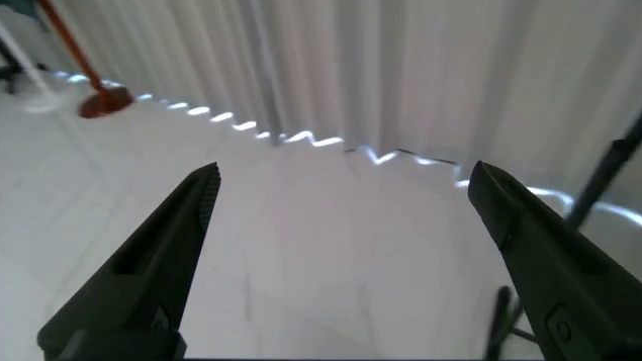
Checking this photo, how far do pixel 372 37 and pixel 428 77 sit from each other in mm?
258

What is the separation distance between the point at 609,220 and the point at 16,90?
12.776 ft

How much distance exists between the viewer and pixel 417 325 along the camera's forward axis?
3.369 feet

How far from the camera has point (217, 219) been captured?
1.41m

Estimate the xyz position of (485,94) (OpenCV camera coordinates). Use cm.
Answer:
(57.2, -29.9, 113.5)

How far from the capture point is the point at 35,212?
59.83 inches

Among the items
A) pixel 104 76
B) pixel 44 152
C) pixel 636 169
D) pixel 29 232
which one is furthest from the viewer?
pixel 104 76

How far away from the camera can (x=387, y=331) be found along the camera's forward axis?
3.354 ft

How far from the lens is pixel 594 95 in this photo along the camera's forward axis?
1016 millimetres

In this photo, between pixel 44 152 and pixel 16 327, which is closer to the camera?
pixel 16 327

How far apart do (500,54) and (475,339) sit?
89.1 centimetres

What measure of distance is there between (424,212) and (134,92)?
214.4 cm

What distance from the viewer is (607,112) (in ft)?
3.35

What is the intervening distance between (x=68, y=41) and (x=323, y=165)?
6.115 feet

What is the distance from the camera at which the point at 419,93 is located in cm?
130.9

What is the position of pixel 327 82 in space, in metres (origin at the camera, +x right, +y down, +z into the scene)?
(0.027, -0.430, 1.433)

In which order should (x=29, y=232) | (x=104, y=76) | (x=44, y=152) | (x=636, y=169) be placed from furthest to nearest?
(x=104, y=76) → (x=44, y=152) → (x=29, y=232) → (x=636, y=169)

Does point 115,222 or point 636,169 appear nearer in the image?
point 636,169

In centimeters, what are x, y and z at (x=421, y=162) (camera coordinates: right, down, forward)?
(46.8, -8.6, 153.3)

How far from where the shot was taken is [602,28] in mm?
901

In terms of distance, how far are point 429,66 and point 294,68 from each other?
576mm

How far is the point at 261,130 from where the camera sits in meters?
1.82
